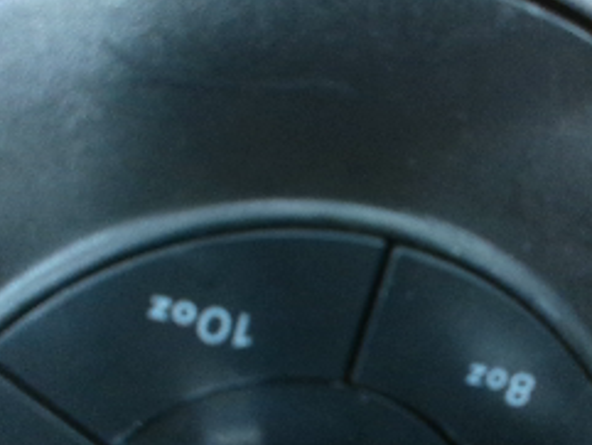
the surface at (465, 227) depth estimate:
2.4 in.
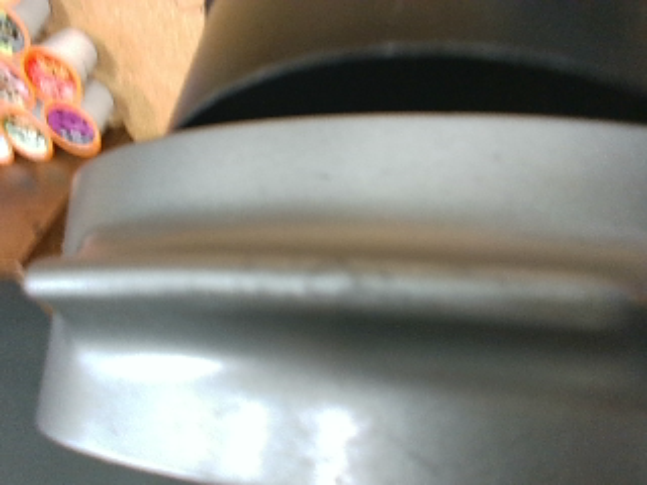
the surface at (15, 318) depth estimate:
25.2 in.
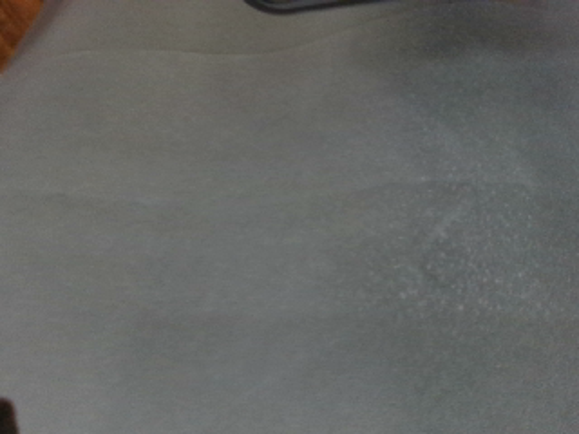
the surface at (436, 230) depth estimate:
9.8 in.
